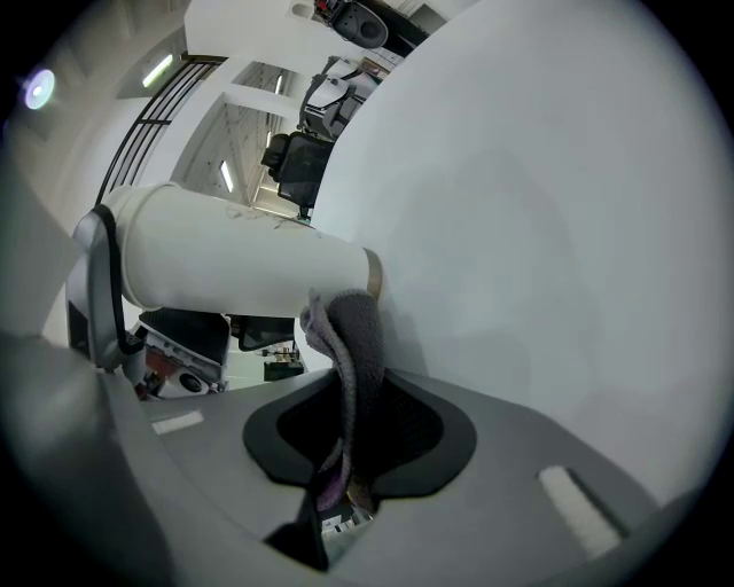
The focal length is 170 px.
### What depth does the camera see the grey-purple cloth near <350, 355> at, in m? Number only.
0.090

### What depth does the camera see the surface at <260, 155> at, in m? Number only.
4.597

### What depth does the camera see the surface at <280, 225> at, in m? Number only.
0.107

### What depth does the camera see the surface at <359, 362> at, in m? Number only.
0.089

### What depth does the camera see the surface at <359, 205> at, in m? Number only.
0.202

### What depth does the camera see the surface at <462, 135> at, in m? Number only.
0.084

